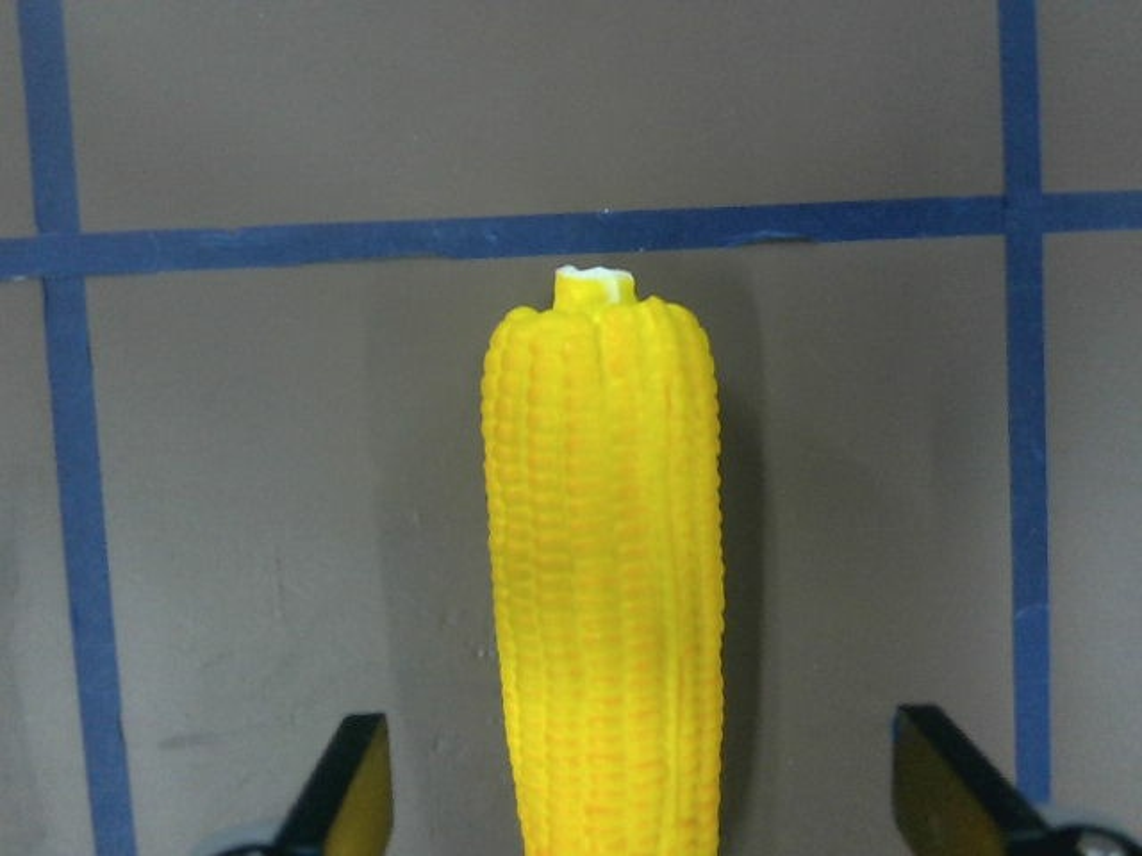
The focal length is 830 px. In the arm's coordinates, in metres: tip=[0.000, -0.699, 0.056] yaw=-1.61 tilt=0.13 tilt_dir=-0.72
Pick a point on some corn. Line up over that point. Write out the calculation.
Corn: pixel (600, 396)
Going straight down, the gripper lands at: (632, 718)
Gap right in the image ≈ -0.006 m
Gap up in the image ≈ 0.065 m
Image right, in the arm's axes = (cos(yaw), sin(yaw)) = (cos(-1.61), sin(-1.61)) = (-0.039, -0.999)
Image up, in the arm's axes = (-sin(yaw), cos(yaw)) = (0.999, -0.039)
Move = gap right × image right + gap up × image up = -0.006 × (-0.039, -0.999) + 0.065 × (0.999, -0.039) = (0.065, 0.003) m
New position = tip + move = (0.000, -0.699) + (0.065, 0.003) = (0.065, -0.696) m
Length of the move = √(0.065² + 0.003²) = 0.065 m
Lined up before the move (within 0.02 m)? 0.065 ≥ 0.02, so no
